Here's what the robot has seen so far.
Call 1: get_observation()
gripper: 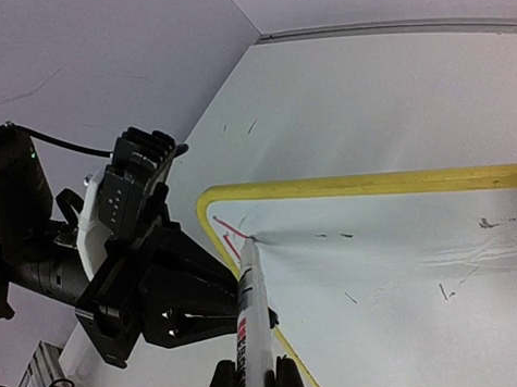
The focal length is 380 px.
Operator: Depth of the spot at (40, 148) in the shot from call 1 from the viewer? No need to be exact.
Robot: 53 cm
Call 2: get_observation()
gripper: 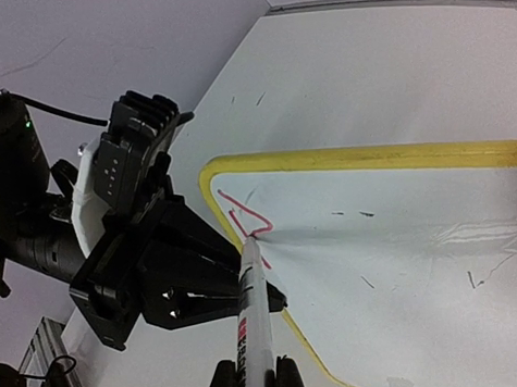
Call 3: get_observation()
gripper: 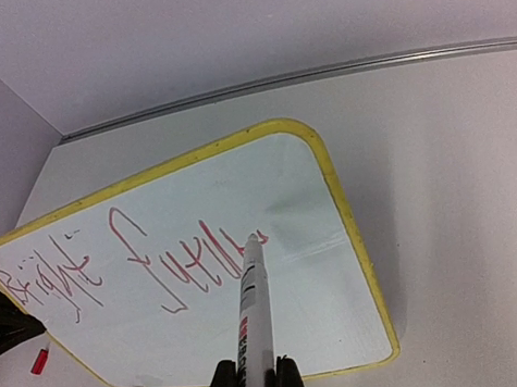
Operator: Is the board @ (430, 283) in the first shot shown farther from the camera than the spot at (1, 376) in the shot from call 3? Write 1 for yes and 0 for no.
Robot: 0
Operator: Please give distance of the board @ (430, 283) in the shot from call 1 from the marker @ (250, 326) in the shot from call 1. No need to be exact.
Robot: 7 cm
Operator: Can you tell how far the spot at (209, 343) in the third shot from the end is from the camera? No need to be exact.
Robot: 40 cm
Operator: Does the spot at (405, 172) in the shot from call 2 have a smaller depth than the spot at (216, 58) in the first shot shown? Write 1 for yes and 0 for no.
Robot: 1
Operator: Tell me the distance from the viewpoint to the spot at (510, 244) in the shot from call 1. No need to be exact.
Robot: 10 cm
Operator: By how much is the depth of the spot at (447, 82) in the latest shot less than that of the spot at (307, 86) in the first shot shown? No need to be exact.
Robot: 14 cm
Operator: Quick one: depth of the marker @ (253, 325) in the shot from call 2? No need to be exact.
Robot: 11 cm
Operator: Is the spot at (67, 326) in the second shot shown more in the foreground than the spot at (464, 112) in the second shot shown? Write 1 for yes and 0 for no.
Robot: 0
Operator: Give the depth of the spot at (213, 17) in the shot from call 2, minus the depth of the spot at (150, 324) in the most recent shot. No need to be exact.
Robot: 38 cm
